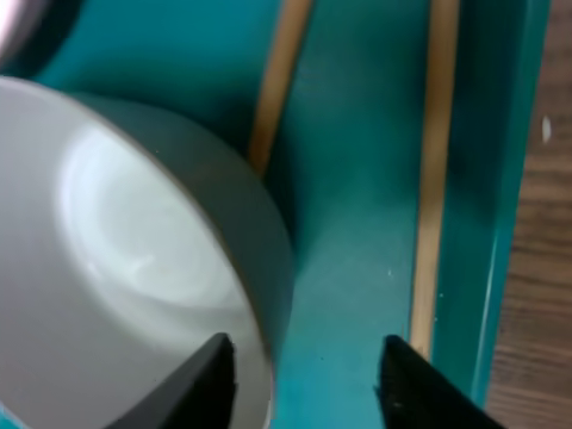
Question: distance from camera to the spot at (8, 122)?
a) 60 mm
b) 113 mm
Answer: b

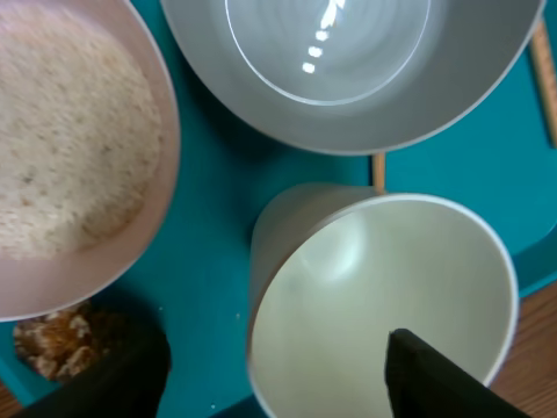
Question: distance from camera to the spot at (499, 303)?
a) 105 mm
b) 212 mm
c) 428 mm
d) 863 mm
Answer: a

